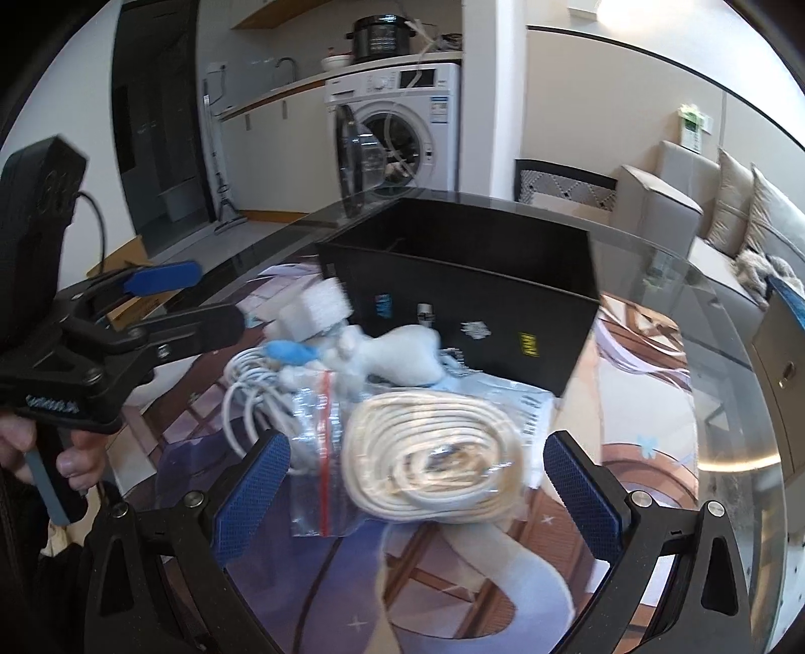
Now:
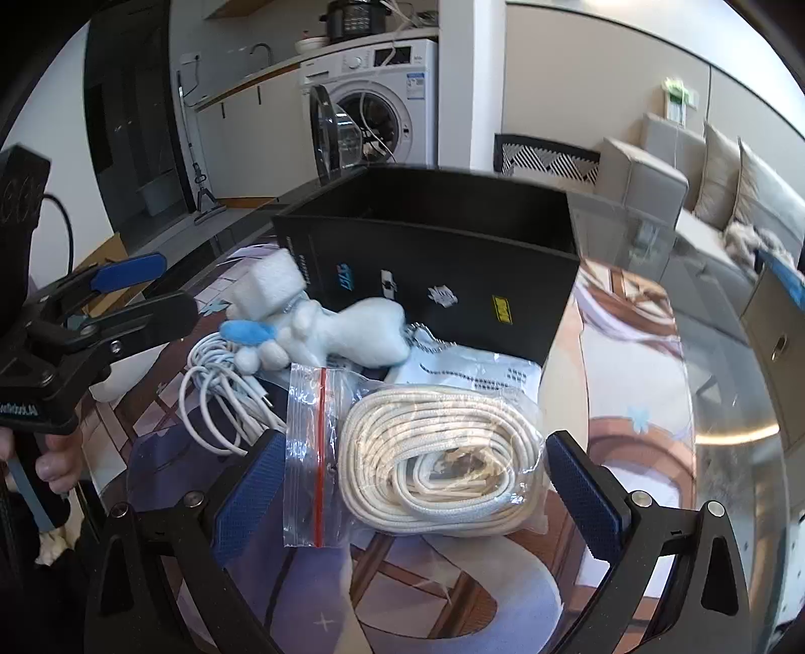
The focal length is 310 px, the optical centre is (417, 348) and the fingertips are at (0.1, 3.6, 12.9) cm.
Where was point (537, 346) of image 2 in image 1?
[554, 377]
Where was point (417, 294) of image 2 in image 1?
[450, 326]
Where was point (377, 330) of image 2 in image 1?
[414, 354]
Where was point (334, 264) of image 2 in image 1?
[374, 294]
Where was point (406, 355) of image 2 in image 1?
[440, 377]
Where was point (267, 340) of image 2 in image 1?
[311, 360]
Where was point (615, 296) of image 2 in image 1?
[629, 329]
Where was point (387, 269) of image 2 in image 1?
[426, 303]
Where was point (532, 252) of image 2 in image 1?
[558, 294]
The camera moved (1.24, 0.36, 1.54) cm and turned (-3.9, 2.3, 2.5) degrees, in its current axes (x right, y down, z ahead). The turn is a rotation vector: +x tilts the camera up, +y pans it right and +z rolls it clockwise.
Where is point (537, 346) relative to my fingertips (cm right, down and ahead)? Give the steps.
In image 1: (554, 377)
Lens distortion: small
With the camera's turn undone = (554, 377) rotated by (3.9, -2.3, -2.5) degrees = (540, 350)
Shift in y = 350 - 346 = 4 px, too small to triangulate
Depth by eye ~ 16.2 cm
Right of the camera ~ 6.6 cm
Down from the camera ~ -0.1 cm
Offset = (right, down, depth) - fingertips = (6.6, -0.1, 16.2) - (0.1, 3.6, 12.9) = (6.5, -3.7, 3.3) cm
Between the fingers? no
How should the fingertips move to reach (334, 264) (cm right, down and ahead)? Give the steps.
In image 1: (374, 294)
Lens distortion: too large to triangulate
Depth by eye ~ 17.7 cm
Right of the camera ~ -5.0 cm
Down from the camera ~ -5.0 cm
Offset = (right, down, depth) - fingertips = (-5.0, -5.0, 17.7) - (0.1, 3.6, 12.9) = (-5.1, -8.6, 4.8) cm
Between the fingers? no
